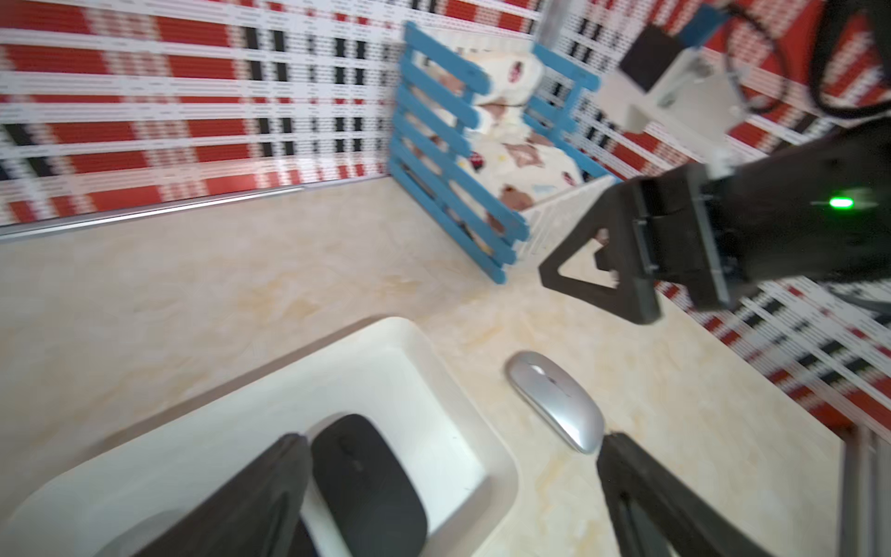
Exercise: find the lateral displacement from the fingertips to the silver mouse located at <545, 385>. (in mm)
right 103 mm
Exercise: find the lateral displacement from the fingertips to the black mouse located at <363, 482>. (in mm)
left 63 mm
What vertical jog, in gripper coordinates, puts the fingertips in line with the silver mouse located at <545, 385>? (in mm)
down 159 mm
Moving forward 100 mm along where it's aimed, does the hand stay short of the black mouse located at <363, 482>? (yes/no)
no
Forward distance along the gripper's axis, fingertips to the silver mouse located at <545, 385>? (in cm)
around 18.2 cm
